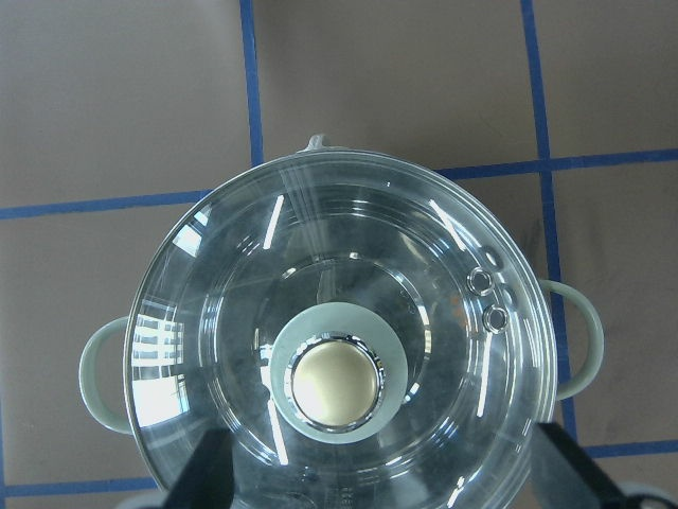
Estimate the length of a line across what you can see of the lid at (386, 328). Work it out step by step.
Physical span ≈ 23.7 cm
Endpoints: (129, 328), (551, 328)
Apparent span = 551 − 129 = 422 px
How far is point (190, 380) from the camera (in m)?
0.29
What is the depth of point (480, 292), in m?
0.29
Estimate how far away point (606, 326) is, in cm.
40.1
